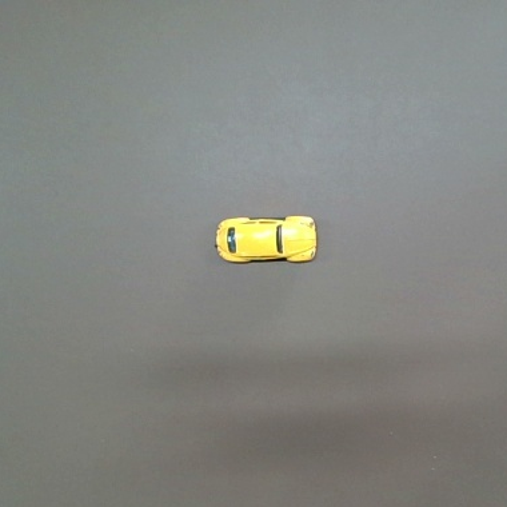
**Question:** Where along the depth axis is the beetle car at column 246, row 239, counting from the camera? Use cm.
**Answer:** 53

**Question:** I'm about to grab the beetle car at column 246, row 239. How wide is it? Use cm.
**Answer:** 4

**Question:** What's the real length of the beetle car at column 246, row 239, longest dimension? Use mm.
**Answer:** 104

